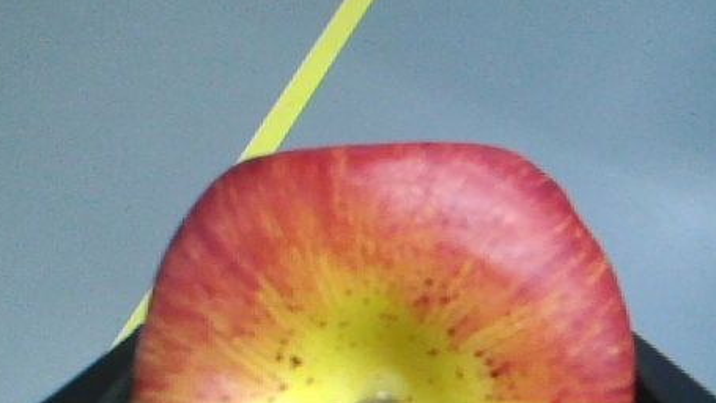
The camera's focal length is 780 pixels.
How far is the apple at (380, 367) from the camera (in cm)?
10.0
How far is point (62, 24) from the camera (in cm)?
167.1
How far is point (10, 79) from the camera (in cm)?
160.1
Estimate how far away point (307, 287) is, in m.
0.11
